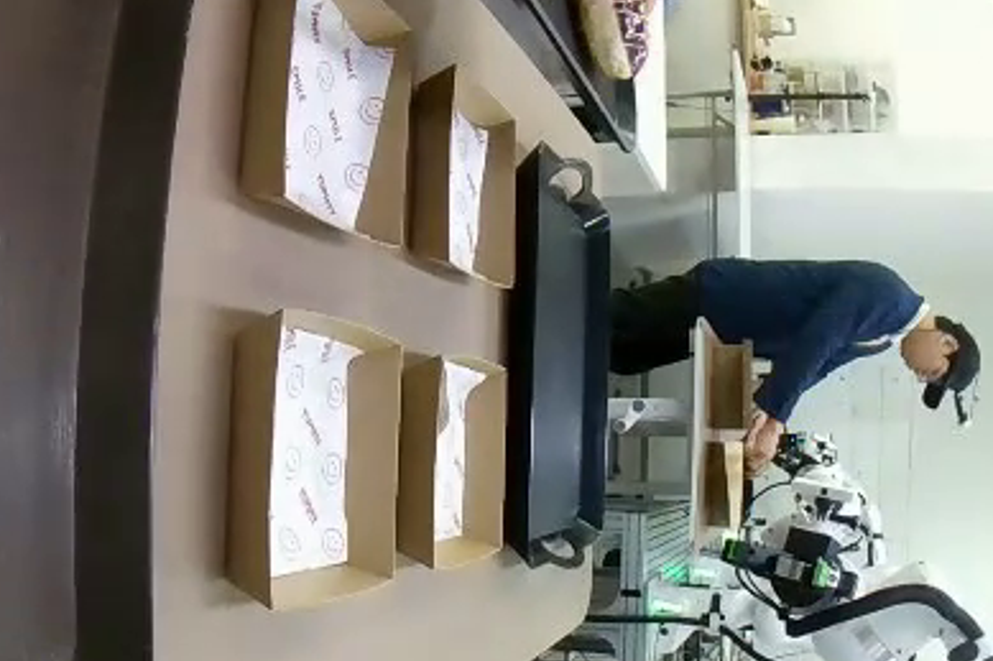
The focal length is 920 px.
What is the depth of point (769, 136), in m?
3.903
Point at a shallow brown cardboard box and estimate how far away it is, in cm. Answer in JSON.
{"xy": [373, 371], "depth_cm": 53.9}
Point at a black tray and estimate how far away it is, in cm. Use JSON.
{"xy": [562, 266], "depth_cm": 93.7}
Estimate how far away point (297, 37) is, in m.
0.457
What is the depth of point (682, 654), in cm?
273.4
